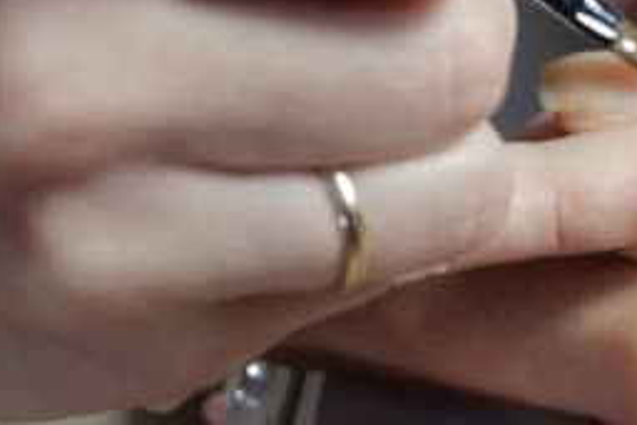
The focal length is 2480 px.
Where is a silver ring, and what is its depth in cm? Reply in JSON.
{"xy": [349, 229], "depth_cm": 36.3}
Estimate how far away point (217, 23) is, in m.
0.335
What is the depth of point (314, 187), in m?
0.358
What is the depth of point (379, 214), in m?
0.364
